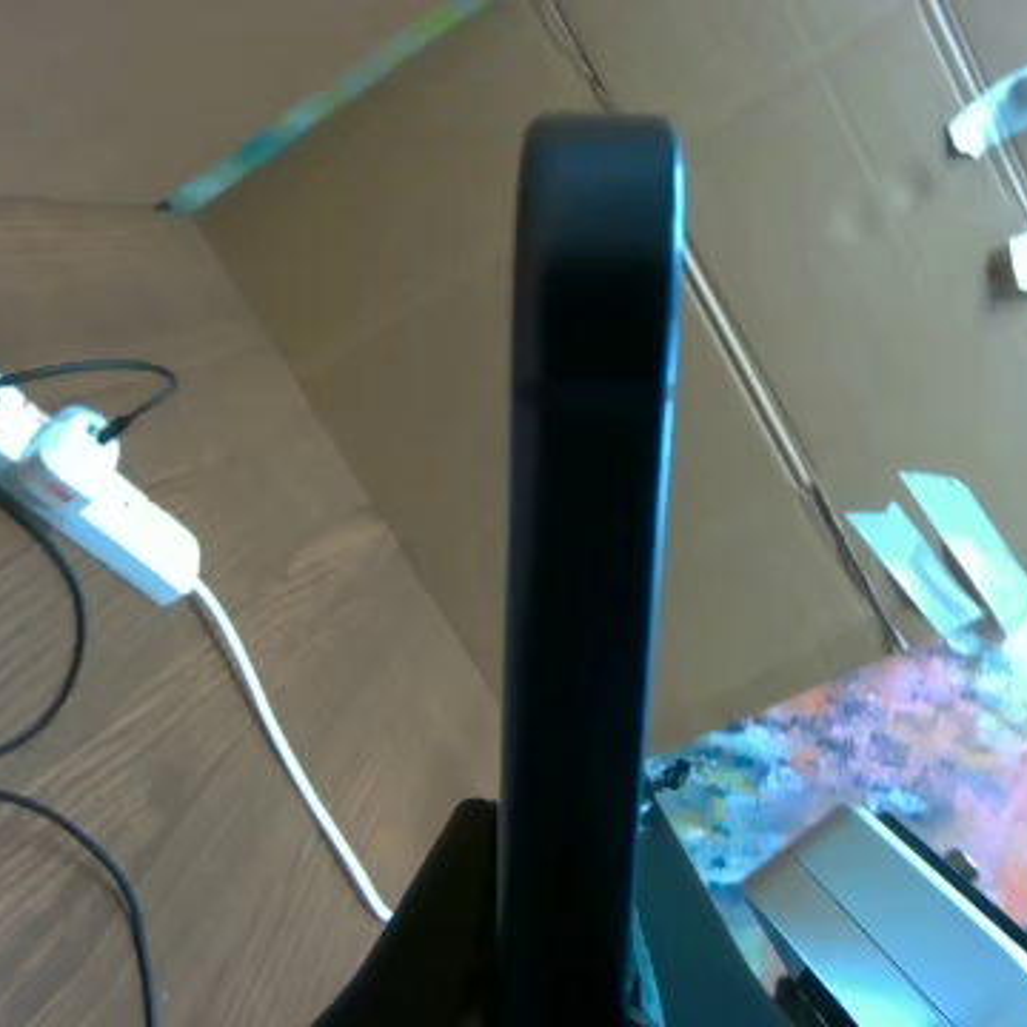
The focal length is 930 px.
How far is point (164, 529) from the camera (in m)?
0.667
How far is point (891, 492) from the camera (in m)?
0.987
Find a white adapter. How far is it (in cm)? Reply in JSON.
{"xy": [32, 452], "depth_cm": 57.4}
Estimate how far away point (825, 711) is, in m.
1.074
